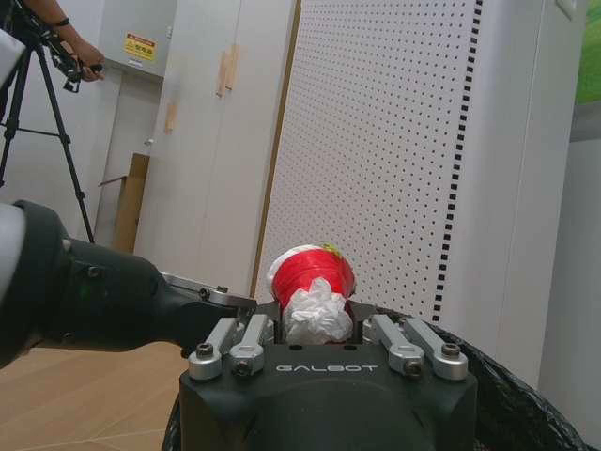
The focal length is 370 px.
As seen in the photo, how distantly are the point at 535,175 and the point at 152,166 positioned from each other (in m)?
1.983

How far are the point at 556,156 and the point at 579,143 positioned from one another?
274 mm

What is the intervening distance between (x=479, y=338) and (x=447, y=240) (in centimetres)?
14.2

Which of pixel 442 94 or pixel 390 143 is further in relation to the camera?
pixel 390 143

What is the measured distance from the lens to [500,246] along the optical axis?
51.4 cm

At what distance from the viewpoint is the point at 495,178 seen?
495mm

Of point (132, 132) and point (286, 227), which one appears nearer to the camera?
point (286, 227)

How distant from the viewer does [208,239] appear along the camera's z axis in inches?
47.26

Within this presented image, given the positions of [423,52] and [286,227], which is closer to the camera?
[423,52]

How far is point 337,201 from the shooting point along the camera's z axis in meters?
0.687

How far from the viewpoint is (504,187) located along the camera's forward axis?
0.510m

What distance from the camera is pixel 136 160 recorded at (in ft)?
7.178

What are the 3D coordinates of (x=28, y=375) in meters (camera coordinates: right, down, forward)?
(-0.562, 0.310, 0.762)

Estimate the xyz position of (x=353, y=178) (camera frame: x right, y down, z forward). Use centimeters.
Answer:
(10.2, -8.7, 65.9)

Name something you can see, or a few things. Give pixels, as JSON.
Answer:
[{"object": "black liner", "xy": [527, 403]}]

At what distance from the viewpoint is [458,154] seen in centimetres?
49.6

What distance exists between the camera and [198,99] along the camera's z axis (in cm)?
153.6

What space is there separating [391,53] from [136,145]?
7.914 feet
